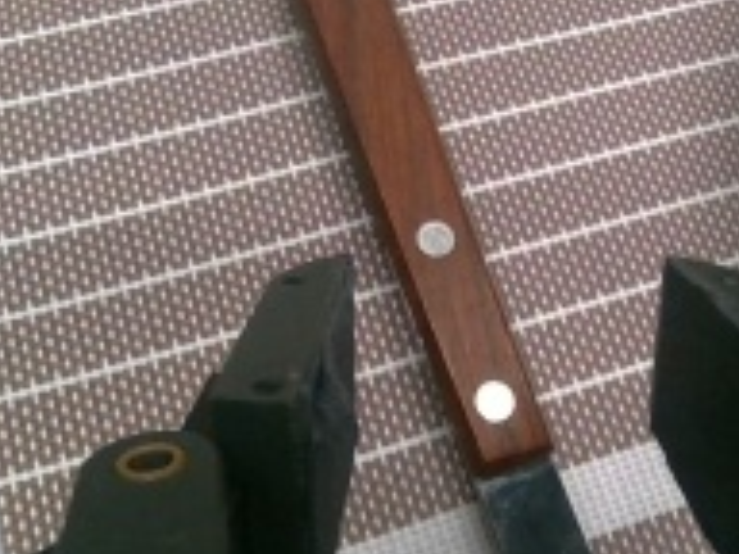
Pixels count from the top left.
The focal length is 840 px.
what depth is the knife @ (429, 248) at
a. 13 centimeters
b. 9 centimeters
a
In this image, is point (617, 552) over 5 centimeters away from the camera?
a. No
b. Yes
b
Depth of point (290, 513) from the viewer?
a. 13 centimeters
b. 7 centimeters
b
